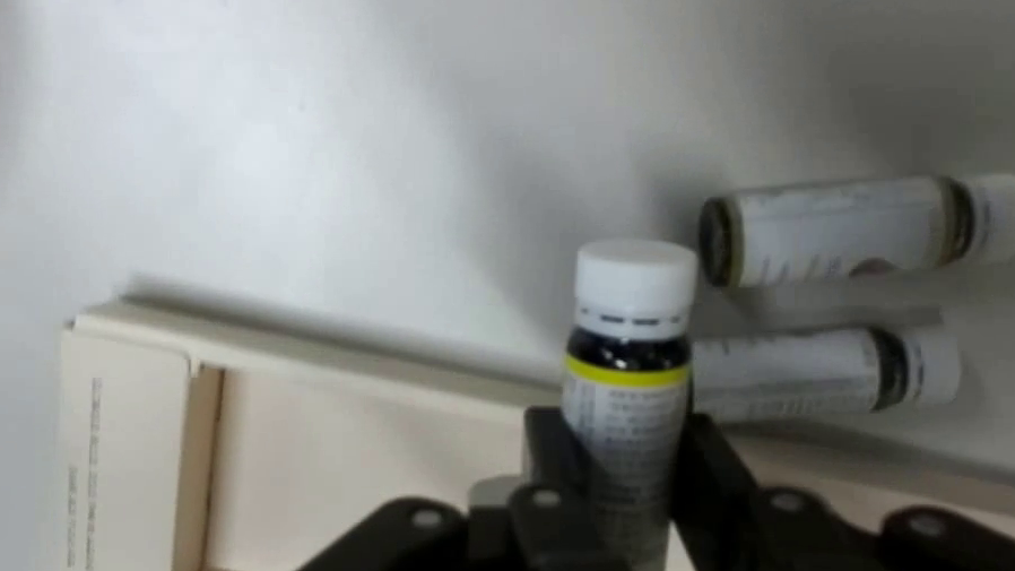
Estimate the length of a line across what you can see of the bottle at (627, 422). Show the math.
Actual span ≈ 2.2 cm
Endpoints: (564, 418), (682, 427)
Span in the image = √((682 − 564)² + (427 − 418)²) = 118 px
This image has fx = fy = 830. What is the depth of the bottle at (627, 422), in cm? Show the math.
Depth = focal length × actual span ÷ span in the image = 830 × 2.2 ÷ 118 = 15.5 cm
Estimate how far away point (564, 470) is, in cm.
14.3
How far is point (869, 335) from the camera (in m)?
0.230
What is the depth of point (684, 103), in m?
0.221
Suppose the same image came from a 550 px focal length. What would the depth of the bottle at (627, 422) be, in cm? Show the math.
Depth = focal length × actual span ÷ span in the image = 550 × 2.2 ÷ 118 = 10.3 cm
